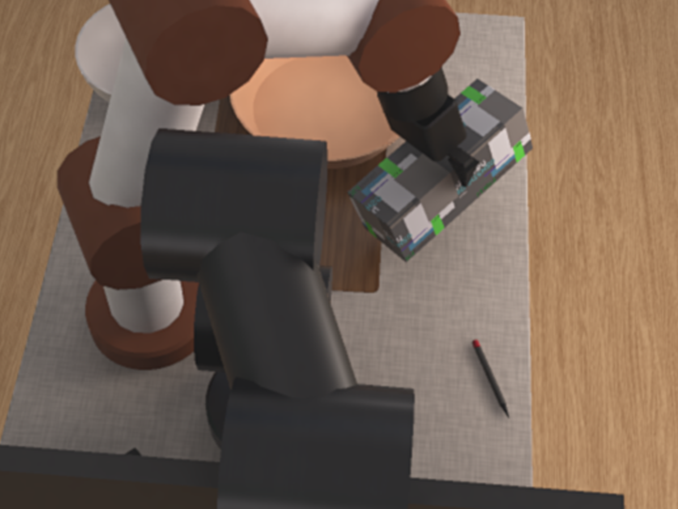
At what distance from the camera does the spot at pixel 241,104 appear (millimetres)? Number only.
1376
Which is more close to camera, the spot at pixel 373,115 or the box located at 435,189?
box located at 435,189
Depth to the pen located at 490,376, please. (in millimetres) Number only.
1190
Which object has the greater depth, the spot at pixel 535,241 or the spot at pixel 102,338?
spot at pixel 535,241
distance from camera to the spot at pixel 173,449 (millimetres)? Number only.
1143
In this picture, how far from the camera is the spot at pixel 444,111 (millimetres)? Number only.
1122
